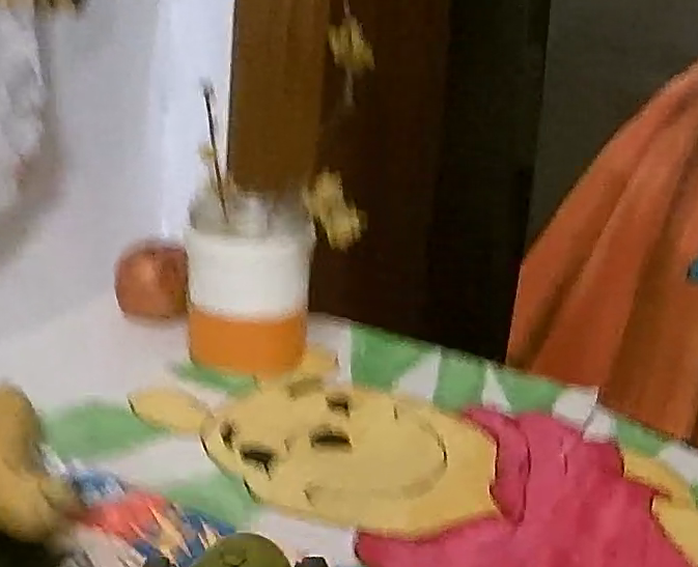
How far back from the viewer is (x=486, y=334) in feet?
2.489

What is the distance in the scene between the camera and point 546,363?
733 mm

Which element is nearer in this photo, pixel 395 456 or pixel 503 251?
pixel 395 456

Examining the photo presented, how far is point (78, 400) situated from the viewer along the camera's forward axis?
1.448 ft

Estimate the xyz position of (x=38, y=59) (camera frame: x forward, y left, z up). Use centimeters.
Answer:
(46.3, 19.5, 15.1)

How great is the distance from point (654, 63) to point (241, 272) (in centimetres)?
40.8

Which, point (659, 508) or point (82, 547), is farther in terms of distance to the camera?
point (659, 508)

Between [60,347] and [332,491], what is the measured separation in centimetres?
23.8

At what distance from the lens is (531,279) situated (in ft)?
2.372

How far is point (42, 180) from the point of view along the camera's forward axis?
0.523 meters

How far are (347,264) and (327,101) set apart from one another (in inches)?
5.56

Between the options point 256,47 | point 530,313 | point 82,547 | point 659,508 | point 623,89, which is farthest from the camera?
point 530,313

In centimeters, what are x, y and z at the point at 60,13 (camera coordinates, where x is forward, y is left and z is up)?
(49.9, 19.5, 19.6)

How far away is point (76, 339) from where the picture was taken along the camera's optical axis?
522mm

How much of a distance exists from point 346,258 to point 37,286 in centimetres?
24.4

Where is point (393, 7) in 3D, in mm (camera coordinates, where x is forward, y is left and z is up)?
(611, -41, 226)

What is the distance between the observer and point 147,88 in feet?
1.946

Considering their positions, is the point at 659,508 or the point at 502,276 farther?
the point at 502,276

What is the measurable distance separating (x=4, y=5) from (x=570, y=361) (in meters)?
0.566

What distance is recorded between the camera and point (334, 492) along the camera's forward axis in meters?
0.377

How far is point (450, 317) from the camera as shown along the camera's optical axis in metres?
0.775

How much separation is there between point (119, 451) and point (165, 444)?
0.026 m

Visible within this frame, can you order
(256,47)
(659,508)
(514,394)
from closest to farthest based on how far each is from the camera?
(659,508)
(514,394)
(256,47)
